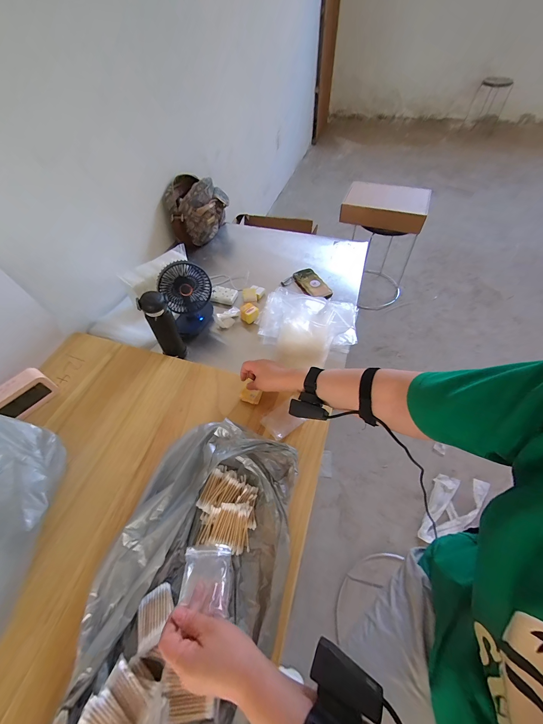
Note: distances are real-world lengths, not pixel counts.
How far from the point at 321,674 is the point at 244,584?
0.206 metres

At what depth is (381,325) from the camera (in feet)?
4.983

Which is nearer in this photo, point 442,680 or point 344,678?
point 344,678

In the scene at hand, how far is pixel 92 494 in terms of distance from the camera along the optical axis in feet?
1.890

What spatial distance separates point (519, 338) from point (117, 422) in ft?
5.555

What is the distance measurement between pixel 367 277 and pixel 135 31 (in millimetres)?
1770

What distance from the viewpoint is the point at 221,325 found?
891 mm

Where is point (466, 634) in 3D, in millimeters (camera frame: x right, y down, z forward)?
(226, 315, 320)

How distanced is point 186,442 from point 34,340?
464mm

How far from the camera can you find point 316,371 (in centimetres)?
53.1

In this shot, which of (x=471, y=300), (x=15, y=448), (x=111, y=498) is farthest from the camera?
(x=471, y=300)

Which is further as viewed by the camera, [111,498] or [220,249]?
[220,249]

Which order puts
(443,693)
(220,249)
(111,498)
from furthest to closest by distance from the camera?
(220,249)
(111,498)
(443,693)

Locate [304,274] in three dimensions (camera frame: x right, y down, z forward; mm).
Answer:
(123, -329, 1040)

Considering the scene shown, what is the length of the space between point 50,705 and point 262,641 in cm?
34.0

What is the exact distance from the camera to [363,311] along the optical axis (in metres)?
1.568

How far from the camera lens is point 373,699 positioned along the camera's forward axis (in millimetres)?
270

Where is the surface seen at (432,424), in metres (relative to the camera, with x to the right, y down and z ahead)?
(0.202, 0.079, 0.349)

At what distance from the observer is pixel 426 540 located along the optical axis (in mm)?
928

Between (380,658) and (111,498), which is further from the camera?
(111,498)

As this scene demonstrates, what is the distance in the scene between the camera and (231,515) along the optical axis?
50.4 cm

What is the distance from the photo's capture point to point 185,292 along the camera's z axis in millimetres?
819

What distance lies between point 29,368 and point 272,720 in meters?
0.759
